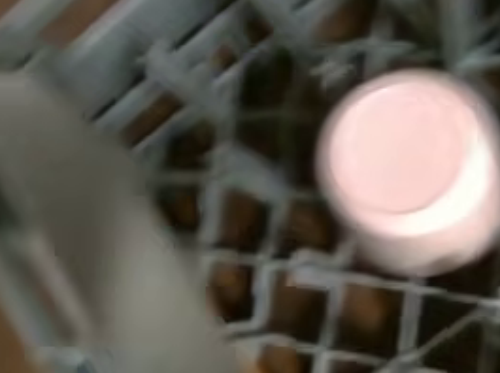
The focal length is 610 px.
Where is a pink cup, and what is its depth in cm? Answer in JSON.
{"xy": [416, 176], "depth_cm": 20.7}
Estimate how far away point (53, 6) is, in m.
0.267
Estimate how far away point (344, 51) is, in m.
0.310
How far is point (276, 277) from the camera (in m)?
0.327
